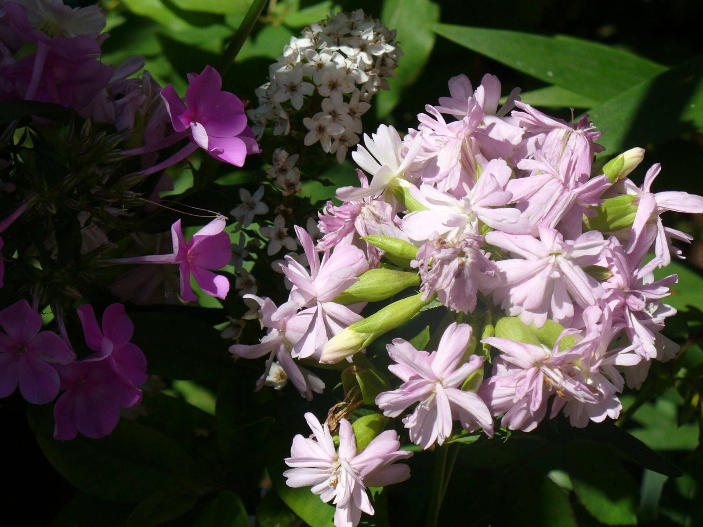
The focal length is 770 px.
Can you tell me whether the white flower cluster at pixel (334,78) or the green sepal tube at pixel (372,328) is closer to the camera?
the green sepal tube
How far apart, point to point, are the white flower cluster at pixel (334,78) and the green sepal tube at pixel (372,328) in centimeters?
7.6 cm
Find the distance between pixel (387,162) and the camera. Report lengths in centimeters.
15.9 cm
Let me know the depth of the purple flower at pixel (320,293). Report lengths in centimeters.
15.0 cm
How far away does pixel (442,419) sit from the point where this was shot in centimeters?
13.9 cm
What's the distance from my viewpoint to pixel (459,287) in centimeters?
13.5 cm
